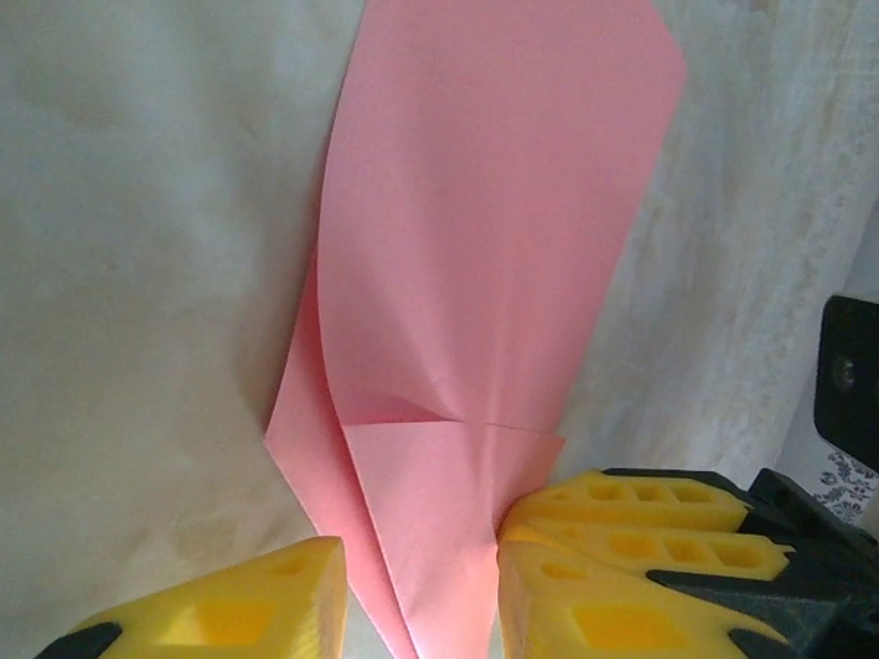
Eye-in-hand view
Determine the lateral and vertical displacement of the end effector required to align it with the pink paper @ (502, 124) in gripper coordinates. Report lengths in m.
Right 0.015 m, then up 0.064 m.

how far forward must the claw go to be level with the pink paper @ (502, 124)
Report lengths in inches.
Around 1.9 in.

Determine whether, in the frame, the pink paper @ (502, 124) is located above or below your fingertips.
Above.

